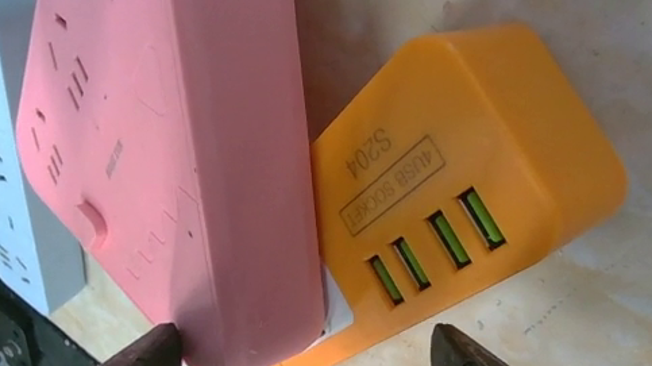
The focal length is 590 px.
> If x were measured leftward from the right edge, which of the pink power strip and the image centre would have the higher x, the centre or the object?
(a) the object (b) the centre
(a) the object
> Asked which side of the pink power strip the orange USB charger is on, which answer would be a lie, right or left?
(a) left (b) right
(a) left
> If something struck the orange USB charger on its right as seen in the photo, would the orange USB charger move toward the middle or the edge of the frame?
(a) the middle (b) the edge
(a) the middle
